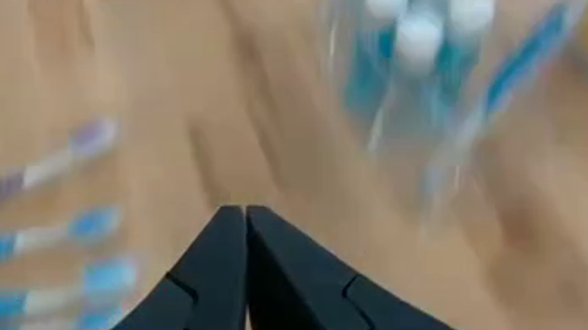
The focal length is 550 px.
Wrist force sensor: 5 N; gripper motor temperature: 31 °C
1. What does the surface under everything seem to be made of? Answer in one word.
Wood
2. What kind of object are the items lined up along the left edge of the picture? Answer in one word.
Toothbrushes
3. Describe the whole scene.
A blurry view looks down on a light brown, wood-grained surface, with the dark gripper at the bottom edge. Several toothbrushes with blue or purple parts lie in a row on the left. At the upper right are white-capped items with blue-green below them in something clear, next to a long blue and white object.
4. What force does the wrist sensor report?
The wrist sensor reports a force of 5 N.
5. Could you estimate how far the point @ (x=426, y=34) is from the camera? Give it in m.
0.276
